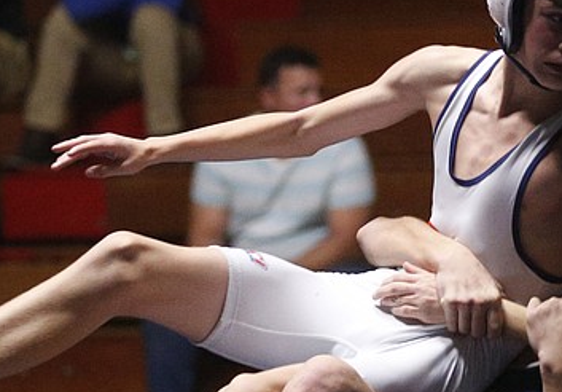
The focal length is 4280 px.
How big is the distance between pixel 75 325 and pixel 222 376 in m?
6.31

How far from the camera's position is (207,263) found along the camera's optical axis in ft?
19.8

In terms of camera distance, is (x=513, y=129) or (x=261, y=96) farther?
(x=261, y=96)

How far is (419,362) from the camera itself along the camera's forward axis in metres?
5.96

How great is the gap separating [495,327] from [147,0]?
296 inches

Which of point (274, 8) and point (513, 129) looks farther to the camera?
point (274, 8)

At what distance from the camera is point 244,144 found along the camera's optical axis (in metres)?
6.30

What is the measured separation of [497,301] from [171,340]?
229 inches

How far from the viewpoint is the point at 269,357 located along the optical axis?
244 inches

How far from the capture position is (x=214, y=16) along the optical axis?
1491 centimetres

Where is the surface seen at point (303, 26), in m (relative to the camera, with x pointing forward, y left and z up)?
(14.01, -0.07, 0.55)

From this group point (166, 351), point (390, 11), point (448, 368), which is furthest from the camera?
point (390, 11)

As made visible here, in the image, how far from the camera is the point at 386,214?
495 inches

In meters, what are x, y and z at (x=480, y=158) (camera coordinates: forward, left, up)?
(6.07, -0.28, 0.05)

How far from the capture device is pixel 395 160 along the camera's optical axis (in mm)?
13137

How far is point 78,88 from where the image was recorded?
13.8m

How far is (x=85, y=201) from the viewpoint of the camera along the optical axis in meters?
12.9

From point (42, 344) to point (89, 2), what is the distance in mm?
7632

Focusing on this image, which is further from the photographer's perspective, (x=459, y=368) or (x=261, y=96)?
(x=261, y=96)

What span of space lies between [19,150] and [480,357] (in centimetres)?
735

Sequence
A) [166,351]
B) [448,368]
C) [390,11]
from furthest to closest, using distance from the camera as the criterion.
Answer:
[390,11], [166,351], [448,368]

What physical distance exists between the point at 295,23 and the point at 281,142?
7.84 meters

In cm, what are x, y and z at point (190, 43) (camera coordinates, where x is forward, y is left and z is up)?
(1350, 29, 48)
